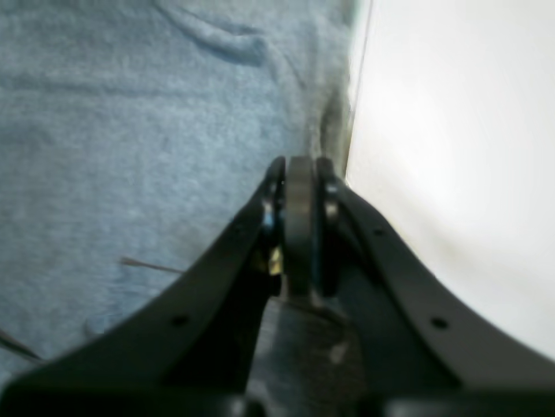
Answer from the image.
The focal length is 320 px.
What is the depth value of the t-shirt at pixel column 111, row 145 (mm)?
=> roughly 222 millimetres
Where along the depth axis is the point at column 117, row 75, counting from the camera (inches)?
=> roughly 8.7 inches
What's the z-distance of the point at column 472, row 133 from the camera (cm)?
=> roughly 16.5 centimetres
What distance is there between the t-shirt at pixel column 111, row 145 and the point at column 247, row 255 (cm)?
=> roughly 18.5 centimetres
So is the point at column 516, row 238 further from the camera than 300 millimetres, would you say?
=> no
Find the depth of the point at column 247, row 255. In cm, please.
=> roughly 7.7 centimetres
